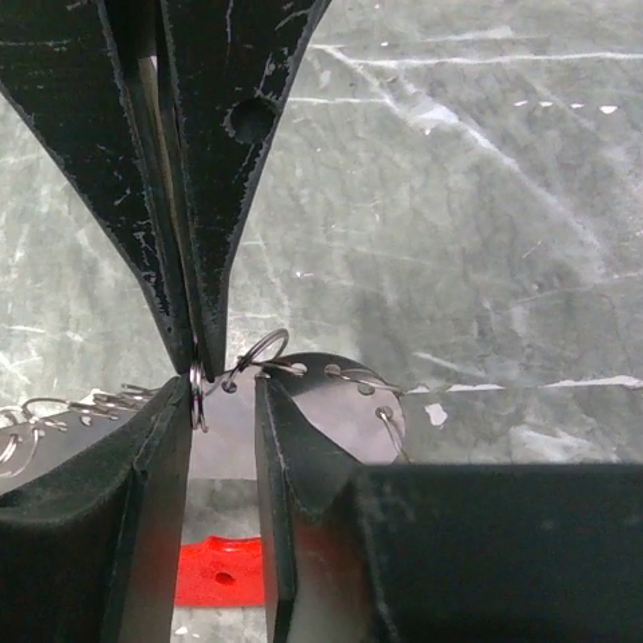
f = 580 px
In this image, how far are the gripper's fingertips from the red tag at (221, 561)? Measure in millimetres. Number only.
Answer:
83
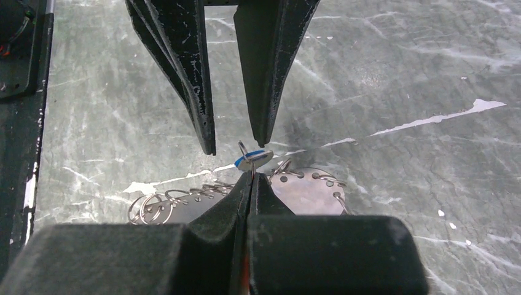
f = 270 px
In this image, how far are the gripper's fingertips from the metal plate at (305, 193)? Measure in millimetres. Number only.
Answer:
76
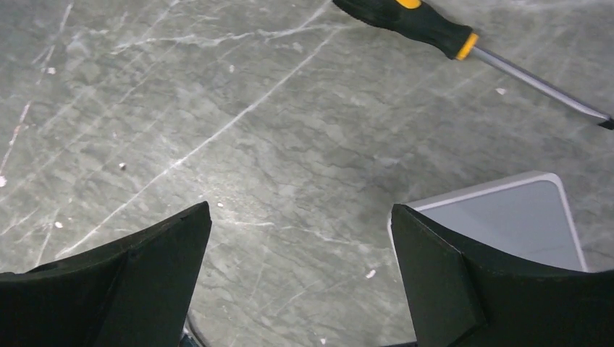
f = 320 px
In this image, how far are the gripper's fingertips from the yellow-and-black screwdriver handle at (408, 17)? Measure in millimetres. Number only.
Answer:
136
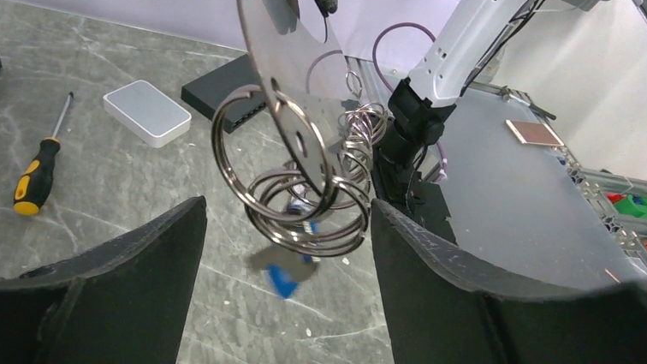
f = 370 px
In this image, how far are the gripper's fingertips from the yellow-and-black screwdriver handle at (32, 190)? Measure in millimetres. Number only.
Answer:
357
